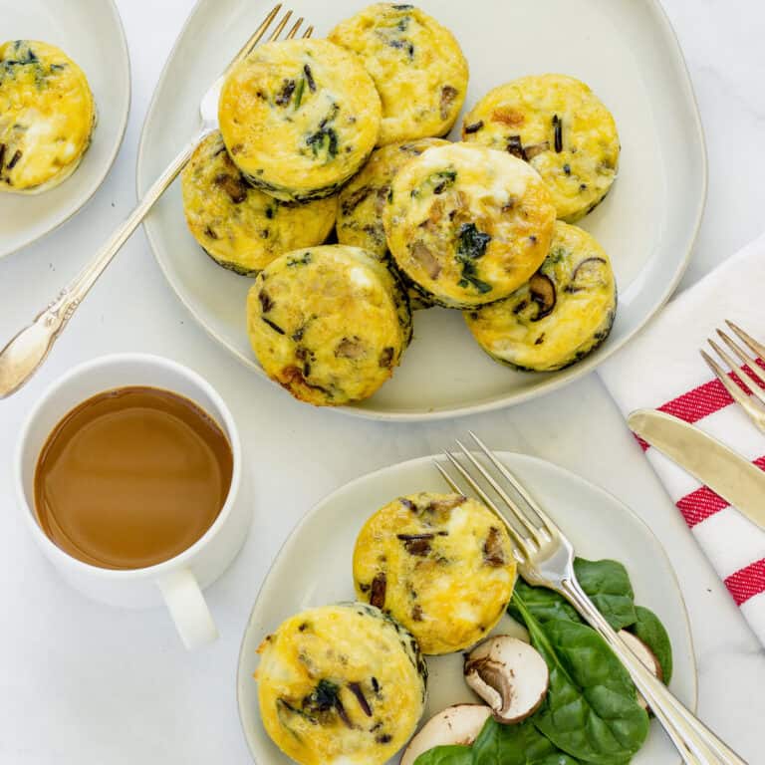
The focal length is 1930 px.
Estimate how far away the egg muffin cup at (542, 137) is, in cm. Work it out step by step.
Edges: (486, 93), (608, 193)
Physical size ≈ 6.8 cm
Apparent size = √((608 − 486)² + (193 − 93)²) = 158 px
Depth = focal length × physical size ÷ apparent size = 1930 × 6.8 ÷ 158 = 83.1 cm
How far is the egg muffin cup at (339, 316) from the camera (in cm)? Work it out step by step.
Edges: (246, 325), (412, 325)
Physical size ≈ 6.8 cm
Apparent size = 412 − 246 = 166 px
Depth = focal length × physical size ÷ apparent size = 1930 × 6.8 ÷ 166 = 79.1 cm
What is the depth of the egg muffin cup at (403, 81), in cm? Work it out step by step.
Edges: (375, 4), (440, 137)
Physical size ≈ 6.4 cm
Apparent size = √((440 − 375)² + (137 − 4)²) = 148 px
Depth = focal length × physical size ÷ apparent size = 1930 × 6.4 ÷ 148 = 83.5 cm
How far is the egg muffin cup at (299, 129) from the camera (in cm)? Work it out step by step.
Edges: (217, 119), (381, 119)
Physical size ≈ 6.8 cm
Apparent size = 381 − 217 = 164 px
Depth = focal length × physical size ÷ apparent size = 1930 × 6.8 ÷ 164 = 80.0 cm
